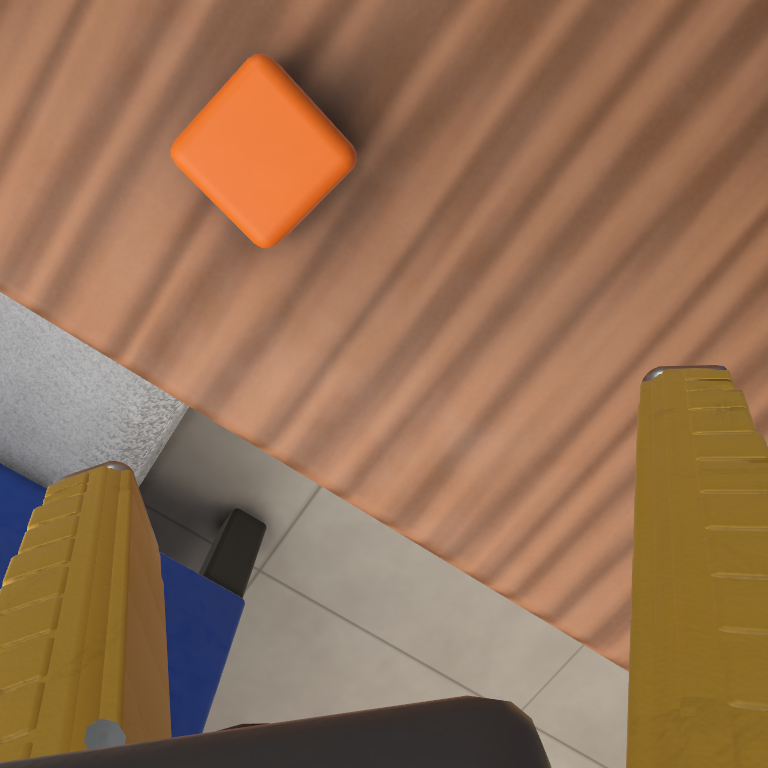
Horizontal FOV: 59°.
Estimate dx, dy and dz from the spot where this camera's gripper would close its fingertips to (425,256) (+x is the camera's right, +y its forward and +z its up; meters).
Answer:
(0.016, 0.108, 0.072)

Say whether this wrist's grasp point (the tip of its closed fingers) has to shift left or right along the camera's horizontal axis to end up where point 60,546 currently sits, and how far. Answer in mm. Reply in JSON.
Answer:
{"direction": "left", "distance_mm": 61}

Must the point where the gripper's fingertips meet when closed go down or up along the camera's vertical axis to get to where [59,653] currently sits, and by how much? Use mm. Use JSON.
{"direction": "down", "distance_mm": 18}

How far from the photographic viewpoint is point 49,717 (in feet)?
0.27

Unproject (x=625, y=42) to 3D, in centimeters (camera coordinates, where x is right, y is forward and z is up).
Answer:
(8.9, 25.0, 12.6)

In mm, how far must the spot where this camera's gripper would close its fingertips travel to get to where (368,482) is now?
143

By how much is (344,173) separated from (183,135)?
0.06 m

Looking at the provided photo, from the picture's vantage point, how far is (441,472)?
0.31m

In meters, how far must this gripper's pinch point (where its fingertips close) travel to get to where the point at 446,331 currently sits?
0.13

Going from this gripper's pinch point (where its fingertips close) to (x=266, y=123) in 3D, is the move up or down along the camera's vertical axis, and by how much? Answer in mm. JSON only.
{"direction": "up", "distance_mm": 110}

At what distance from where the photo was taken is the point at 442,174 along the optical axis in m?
0.27

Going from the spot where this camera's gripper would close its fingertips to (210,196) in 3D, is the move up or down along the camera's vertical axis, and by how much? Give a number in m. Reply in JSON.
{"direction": "up", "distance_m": 0.087}

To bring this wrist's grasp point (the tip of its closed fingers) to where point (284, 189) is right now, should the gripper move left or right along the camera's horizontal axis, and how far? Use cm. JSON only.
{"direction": "left", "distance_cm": 3.6}

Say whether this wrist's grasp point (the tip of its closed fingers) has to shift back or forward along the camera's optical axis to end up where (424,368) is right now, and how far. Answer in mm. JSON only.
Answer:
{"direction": "forward", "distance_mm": 123}

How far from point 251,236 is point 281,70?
0.06 m

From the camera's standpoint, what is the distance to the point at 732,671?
0.230 ft

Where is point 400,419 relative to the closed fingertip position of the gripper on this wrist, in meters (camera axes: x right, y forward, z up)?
(0.006, 0.131, 0.005)

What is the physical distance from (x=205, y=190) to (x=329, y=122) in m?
0.05

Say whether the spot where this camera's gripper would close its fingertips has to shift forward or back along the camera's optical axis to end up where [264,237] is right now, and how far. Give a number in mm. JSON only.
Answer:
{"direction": "forward", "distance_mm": 77}

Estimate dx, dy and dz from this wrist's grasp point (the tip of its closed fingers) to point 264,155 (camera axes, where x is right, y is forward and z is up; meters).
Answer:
(-0.043, 0.068, 0.100)
